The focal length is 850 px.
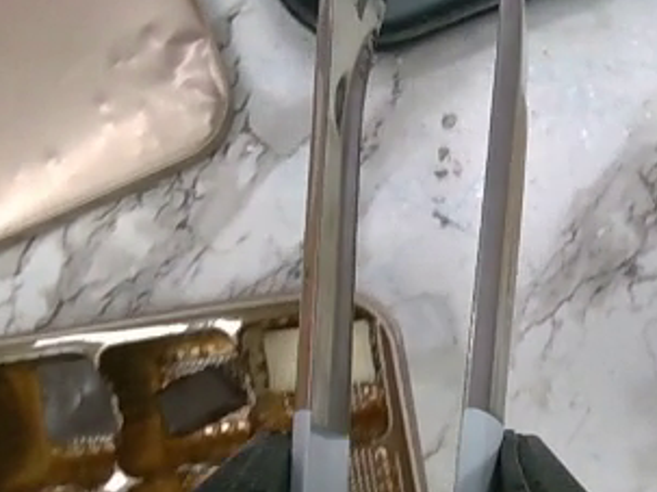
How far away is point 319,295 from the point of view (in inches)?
5.47

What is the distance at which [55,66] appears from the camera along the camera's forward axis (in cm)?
32.4

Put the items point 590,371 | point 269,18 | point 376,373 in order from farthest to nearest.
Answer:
point 269,18 → point 590,371 → point 376,373

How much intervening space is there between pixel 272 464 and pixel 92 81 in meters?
0.23

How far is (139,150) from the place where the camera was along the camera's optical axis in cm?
31.9

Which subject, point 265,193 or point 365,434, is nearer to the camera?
point 365,434

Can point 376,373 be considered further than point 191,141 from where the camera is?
No

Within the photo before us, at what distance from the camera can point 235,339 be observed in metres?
0.27

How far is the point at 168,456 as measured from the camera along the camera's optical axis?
27.9 centimetres

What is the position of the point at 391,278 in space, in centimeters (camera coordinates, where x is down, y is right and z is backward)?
(1.2, 2.3, -31.2)

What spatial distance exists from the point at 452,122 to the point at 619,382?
0.11m

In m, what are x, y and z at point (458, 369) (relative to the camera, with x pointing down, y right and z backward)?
(0.045, 0.048, -0.308)

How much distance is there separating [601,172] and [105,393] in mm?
191

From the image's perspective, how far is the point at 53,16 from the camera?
326 mm

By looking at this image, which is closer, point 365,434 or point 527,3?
point 365,434

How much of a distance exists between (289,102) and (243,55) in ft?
0.08

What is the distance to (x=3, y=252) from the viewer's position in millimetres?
325

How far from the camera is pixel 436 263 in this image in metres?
0.31

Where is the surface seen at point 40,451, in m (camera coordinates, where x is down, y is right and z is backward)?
(0.070, -0.096, -0.292)

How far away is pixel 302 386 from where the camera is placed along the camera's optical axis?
134 mm

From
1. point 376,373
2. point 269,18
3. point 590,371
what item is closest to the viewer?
point 376,373

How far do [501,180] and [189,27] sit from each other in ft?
0.68

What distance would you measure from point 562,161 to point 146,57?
154 millimetres
